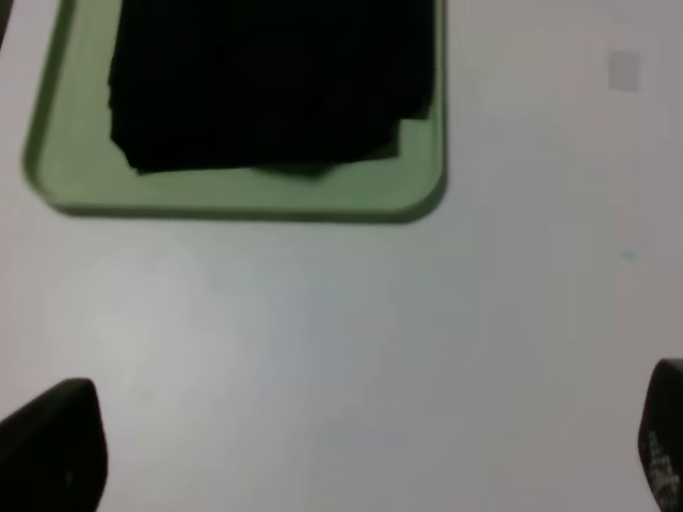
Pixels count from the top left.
Question: Find the depth of the spot at (22, 248). Answer in cm.
Answer: 40.9

Question: For this image, is the camera closer to the spot at (417, 380) or not, when compared with the spot at (83, 102)?
Answer: Yes.

Question: What depth would a depth sensor at the camera report for the spot at (164, 207)? Answer in cm.
Answer: 40.8

Question: Please estimate how far the spot at (447, 380) lies from the spot at (83, 102). Answer in cm.
Answer: 30.1

Question: How far away does the spot at (447, 380) sit from the point where this was shot? Answer in cm.
Answer: 37.1

